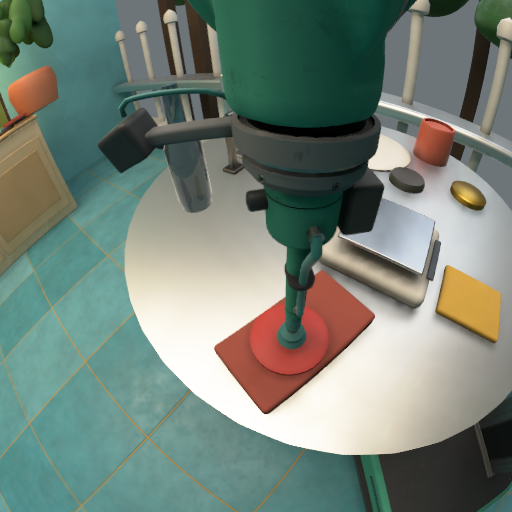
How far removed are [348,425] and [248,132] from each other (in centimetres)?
29.2

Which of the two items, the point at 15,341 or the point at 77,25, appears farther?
the point at 77,25

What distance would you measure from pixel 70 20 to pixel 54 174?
1.66m

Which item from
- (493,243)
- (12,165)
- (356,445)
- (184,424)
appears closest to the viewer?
(356,445)

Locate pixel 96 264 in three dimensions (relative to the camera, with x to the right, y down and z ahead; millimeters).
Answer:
(-1003, 53, 1466)

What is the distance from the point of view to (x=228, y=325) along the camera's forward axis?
13.16 inches

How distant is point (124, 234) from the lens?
162.9 centimetres

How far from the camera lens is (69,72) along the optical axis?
1.72 m

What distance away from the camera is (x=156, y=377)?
3.284 feet

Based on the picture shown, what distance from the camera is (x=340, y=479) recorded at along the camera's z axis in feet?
2.24

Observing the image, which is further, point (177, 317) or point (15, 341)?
point (15, 341)

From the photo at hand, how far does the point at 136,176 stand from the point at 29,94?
1.22 m

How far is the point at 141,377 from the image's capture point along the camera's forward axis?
100.0 centimetres

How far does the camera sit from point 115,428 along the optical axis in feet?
2.75

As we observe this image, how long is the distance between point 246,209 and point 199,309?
0.22m

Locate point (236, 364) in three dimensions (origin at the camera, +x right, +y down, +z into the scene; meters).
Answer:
(-0.022, 0.120, 0.277)

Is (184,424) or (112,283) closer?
(184,424)

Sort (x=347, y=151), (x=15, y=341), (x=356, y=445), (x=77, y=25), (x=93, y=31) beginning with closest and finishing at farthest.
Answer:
(x=347, y=151) → (x=356, y=445) → (x=15, y=341) → (x=77, y=25) → (x=93, y=31)

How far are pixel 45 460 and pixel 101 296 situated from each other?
952mm

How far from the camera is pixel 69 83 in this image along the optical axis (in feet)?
5.85

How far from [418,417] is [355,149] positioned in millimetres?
305

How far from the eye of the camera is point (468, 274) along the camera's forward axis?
1.146 feet

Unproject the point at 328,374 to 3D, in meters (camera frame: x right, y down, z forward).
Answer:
(0.084, 0.138, 0.281)
